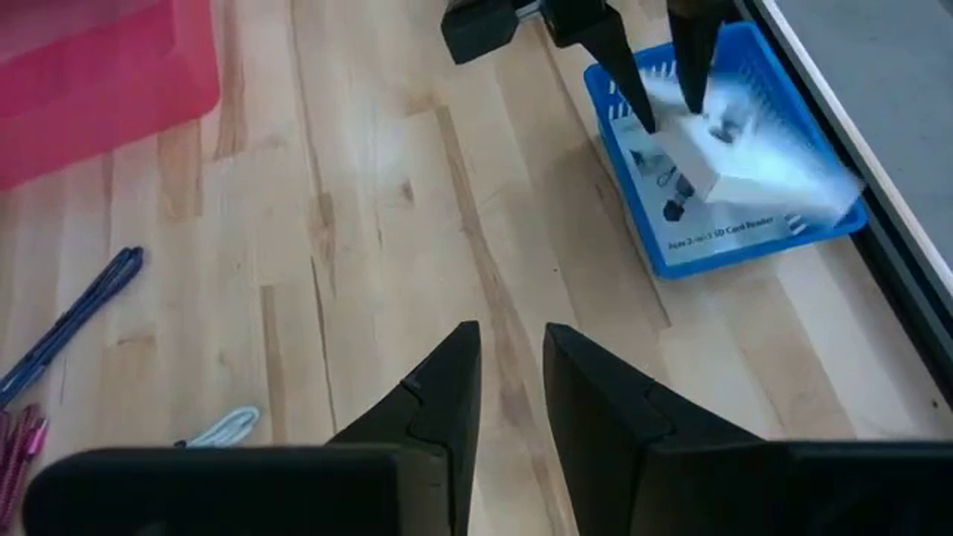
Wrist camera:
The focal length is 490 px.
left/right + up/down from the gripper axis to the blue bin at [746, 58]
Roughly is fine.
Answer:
17 centimeters right; 7 centimeters up
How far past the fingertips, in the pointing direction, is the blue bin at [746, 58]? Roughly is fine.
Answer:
25 centimeters
